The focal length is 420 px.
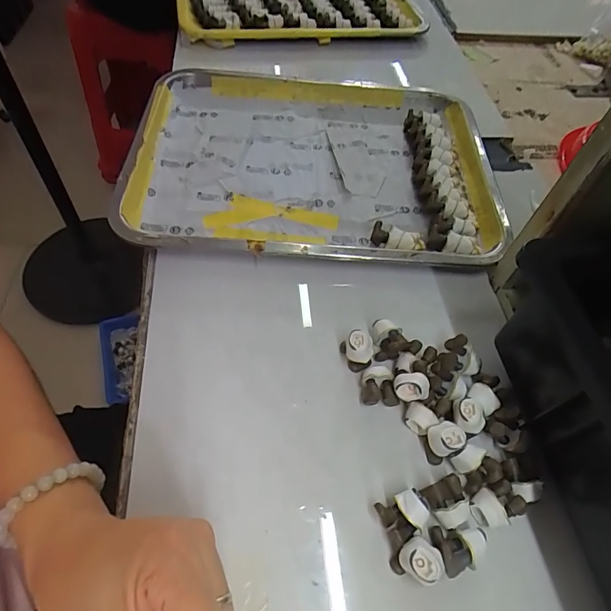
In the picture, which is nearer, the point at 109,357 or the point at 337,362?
the point at 337,362

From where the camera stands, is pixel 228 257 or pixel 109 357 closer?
pixel 228 257

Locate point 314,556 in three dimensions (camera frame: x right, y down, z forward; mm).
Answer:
(5, 145, 240)

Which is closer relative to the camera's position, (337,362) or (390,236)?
(337,362)

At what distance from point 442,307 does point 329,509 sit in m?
0.184

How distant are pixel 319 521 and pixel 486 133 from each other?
44.5 cm

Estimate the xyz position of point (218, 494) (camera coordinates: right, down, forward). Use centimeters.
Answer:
(-5.3, 11.4, 25.2)

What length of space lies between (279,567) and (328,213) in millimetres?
284

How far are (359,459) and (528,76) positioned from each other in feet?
1.975

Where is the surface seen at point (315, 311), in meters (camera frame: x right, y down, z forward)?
(0.008, 0.005, 0.329)

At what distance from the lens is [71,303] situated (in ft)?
4.205

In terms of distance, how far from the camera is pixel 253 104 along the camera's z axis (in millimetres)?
467

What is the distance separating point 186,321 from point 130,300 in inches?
42.85

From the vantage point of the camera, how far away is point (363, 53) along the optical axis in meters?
0.603

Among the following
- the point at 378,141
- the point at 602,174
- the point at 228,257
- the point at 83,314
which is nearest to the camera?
the point at 602,174

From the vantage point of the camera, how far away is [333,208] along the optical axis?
0.393m

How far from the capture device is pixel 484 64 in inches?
24.19

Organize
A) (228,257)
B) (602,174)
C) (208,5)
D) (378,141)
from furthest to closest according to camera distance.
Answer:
(208,5)
(378,141)
(228,257)
(602,174)

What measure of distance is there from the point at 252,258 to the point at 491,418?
0.217 m

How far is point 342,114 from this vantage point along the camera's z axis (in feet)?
1.565

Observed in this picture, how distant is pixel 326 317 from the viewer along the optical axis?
33.0cm

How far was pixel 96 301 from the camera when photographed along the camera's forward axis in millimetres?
1292

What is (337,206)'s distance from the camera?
1.298 feet
